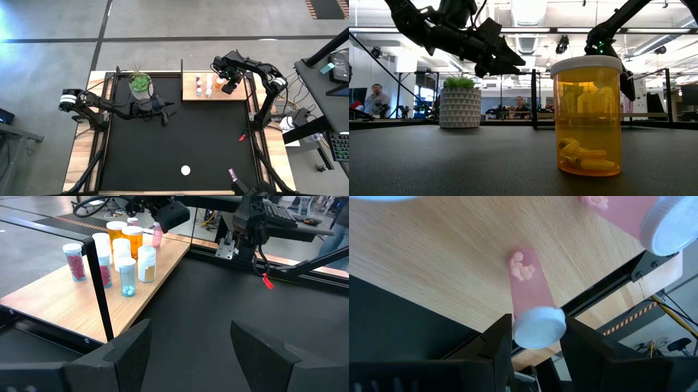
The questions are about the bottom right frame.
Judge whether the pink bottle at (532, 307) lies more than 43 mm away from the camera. yes
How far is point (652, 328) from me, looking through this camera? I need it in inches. about 103.5 in
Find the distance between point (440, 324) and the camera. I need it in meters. about 0.212 m
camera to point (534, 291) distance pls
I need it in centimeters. about 10.0 cm
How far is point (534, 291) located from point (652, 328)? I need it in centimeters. about 322.4 cm
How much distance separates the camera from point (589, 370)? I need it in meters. about 0.069 m
